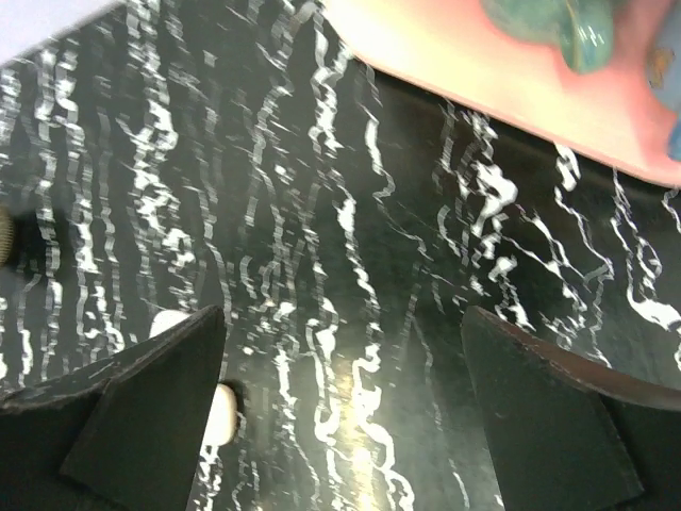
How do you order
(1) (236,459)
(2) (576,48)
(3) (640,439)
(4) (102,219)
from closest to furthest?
(3) (640,439) → (2) (576,48) → (1) (236,459) → (4) (102,219)

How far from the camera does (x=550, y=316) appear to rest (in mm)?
303

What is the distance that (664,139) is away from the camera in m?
0.264

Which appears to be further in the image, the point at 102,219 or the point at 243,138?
the point at 102,219

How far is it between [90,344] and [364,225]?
1.109 feet

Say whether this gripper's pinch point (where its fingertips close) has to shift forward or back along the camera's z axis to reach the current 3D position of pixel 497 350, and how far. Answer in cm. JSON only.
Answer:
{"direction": "back", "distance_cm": 3.6}

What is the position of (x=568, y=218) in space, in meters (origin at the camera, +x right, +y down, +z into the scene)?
(0.166, -0.031, 0.306)

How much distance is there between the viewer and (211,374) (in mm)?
135

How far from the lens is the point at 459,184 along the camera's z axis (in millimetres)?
337

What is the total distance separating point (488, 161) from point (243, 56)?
27.5 centimetres

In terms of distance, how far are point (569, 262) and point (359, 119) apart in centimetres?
21.1

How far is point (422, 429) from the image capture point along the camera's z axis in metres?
0.326

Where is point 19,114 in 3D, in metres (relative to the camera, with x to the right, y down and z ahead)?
(-0.435, -0.195, 0.551)

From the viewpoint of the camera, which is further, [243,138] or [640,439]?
[243,138]

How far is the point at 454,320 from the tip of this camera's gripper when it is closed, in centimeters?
20.0

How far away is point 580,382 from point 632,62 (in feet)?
0.957

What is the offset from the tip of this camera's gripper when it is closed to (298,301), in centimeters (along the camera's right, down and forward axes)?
(-4.0, 1.8, 22.7)

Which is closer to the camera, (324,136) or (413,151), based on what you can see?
(413,151)

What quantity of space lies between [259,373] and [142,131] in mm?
304

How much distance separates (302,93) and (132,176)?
0.219 m

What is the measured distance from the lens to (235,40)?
436 millimetres

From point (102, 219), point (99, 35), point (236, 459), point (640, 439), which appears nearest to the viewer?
point (640, 439)

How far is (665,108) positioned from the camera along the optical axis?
265mm

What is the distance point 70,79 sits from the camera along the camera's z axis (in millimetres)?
523

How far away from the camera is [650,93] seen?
27.0cm

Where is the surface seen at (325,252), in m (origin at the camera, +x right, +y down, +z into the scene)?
(-0.017, -0.006, 0.372)

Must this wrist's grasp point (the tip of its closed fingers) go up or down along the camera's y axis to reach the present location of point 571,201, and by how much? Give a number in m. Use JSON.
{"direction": "up", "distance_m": 0.063}
